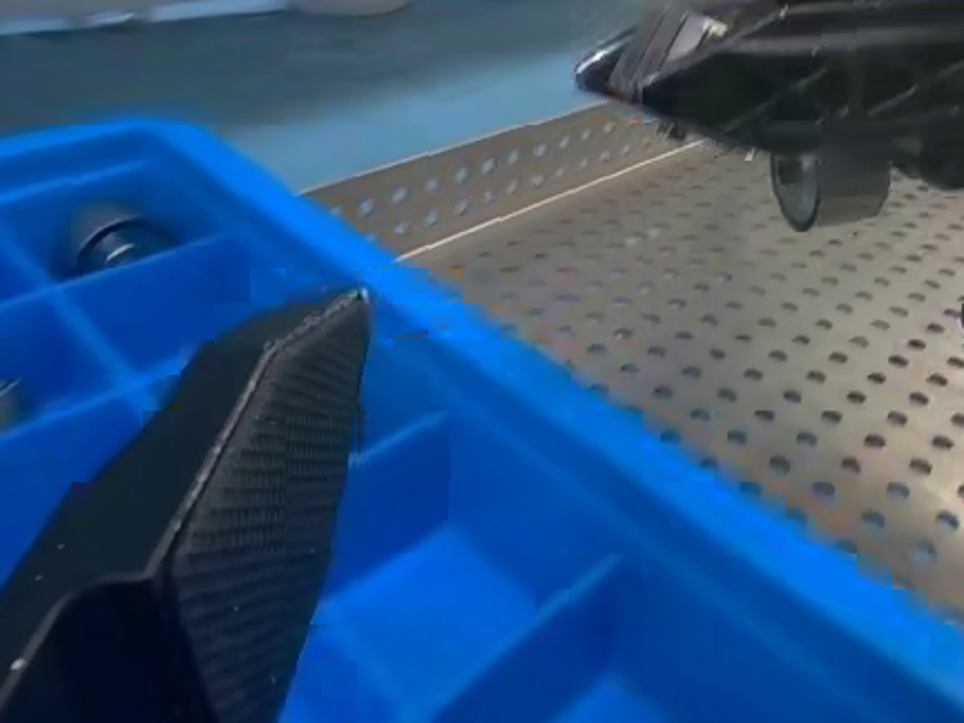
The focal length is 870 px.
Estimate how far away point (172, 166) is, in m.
0.290
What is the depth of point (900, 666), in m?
0.131
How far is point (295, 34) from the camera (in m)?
0.592
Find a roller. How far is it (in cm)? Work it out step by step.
Position in the image: (833, 181)
Opposite edges: (776, 194), (889, 182)
Apparent size = sqrt((889 - 776)^2 + (194 - 182)^2) = 114 px
True size: about 2.9 cm
Distance from the camera = focal length * true size / apparent size = 870 * 2.9 / 114 = 22.1 cm
